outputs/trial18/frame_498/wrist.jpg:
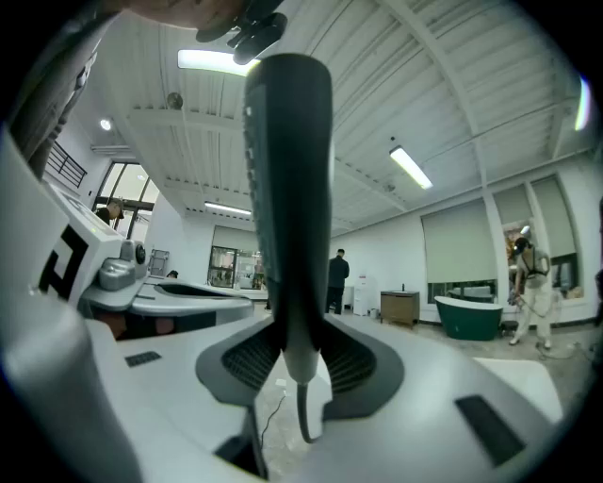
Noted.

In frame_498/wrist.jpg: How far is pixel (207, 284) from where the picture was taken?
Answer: Close to 12.7 feet.
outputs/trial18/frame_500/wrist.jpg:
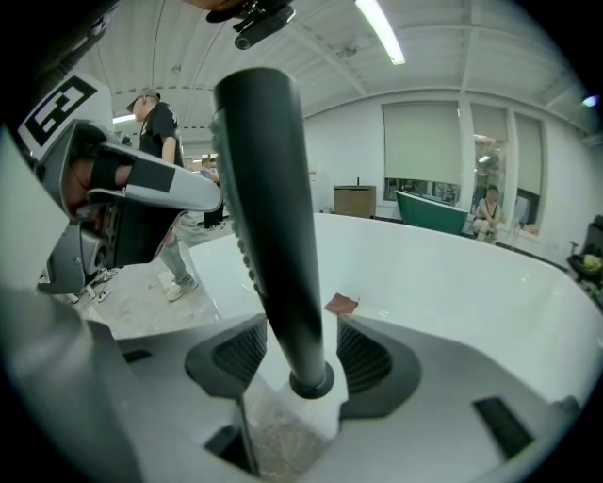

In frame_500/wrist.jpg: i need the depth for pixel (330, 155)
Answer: About 9.9 feet from the camera.
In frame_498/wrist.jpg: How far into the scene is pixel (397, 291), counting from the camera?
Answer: Maybe 9.5 feet.
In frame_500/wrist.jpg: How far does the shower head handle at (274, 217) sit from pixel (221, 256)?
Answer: Around 1.5 feet, point to point.
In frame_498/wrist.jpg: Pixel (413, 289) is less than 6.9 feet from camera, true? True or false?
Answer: false
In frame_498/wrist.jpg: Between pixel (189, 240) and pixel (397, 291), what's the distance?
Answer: Close to 19.9 feet.
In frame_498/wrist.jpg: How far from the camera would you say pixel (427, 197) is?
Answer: Roughly 8.2 feet.
